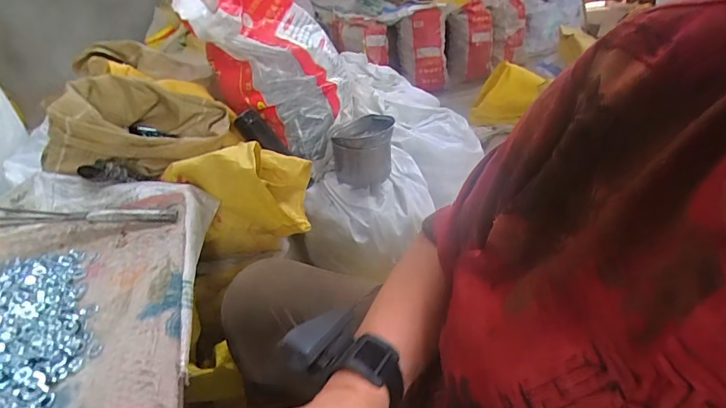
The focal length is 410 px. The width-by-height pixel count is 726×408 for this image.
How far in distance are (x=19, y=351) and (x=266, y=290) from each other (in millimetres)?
245

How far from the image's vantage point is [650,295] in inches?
7.04

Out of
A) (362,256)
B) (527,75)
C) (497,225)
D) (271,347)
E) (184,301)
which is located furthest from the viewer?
(527,75)

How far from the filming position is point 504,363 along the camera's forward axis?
0.23 m

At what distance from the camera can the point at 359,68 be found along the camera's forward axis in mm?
1450

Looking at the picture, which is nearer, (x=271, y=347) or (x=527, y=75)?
(x=271, y=347)

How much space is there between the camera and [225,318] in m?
0.52

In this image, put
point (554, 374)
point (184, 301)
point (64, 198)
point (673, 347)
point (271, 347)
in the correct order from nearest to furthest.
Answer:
point (673, 347) < point (554, 374) < point (184, 301) < point (271, 347) < point (64, 198)

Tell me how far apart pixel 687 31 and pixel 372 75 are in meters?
1.32

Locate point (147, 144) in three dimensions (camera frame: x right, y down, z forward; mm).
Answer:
(-367, -102, 701)

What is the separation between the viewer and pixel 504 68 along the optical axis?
1728 millimetres

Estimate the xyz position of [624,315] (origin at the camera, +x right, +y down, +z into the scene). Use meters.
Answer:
(0.120, 0.051, 0.188)

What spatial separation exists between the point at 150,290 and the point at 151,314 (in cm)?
3.6

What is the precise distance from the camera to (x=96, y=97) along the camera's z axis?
79.8 centimetres

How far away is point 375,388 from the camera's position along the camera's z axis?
0.951 feet

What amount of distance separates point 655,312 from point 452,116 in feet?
3.67

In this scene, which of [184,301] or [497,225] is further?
[184,301]

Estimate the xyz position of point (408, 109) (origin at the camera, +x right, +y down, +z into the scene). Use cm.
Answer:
(13.8, -29.1, 126.0)

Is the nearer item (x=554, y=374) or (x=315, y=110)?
(x=554, y=374)

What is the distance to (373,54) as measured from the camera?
2451mm

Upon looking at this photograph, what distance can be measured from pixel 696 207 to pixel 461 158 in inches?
40.21

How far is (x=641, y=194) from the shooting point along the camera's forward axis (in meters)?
0.19

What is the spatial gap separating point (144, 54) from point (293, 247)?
0.63 meters
